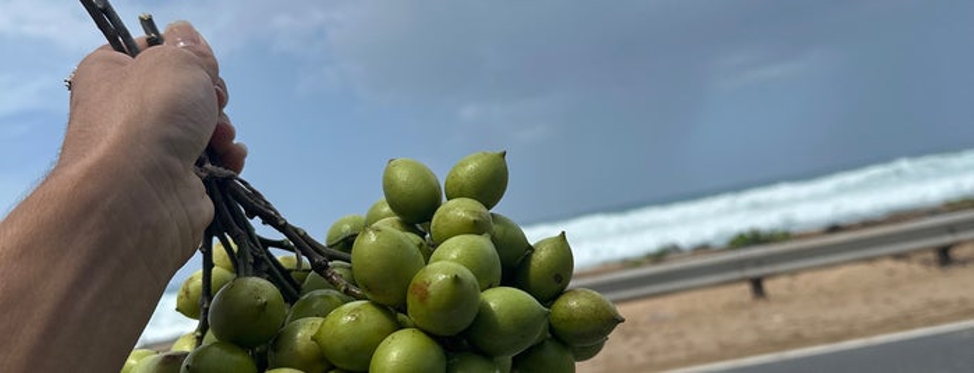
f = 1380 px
the green fruit located at (506, 322) depth value ... 21.8 in
Euclidean distance the green fruit located at (506, 322) to the point at (133, 91) ... 7.3 in
the point at (109, 148) camera depth ... 21.7 in
the point at (101, 71) distance from the point at (109, 148) ... 2.5 in
